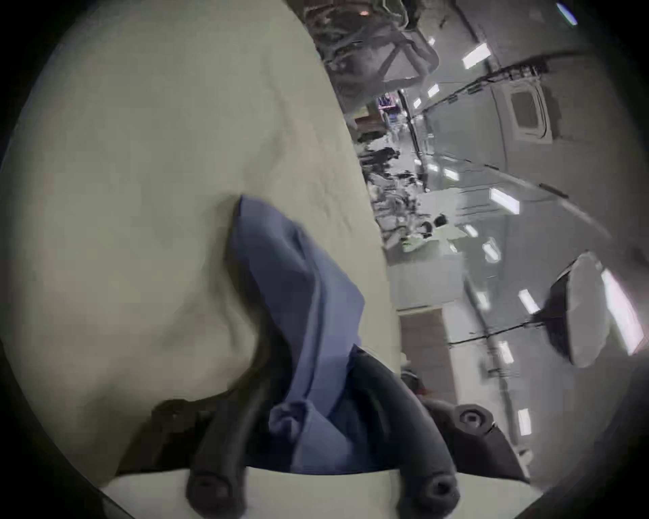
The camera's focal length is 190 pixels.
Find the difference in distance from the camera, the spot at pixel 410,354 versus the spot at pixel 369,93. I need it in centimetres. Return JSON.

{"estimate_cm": 33.2}

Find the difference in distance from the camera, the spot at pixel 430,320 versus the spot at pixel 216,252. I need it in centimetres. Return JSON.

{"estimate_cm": 116.9}

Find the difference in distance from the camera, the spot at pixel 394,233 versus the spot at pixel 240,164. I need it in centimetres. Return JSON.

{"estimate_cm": 303.8}

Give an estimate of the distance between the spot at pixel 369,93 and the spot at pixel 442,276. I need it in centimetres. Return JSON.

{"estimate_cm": 326.2}

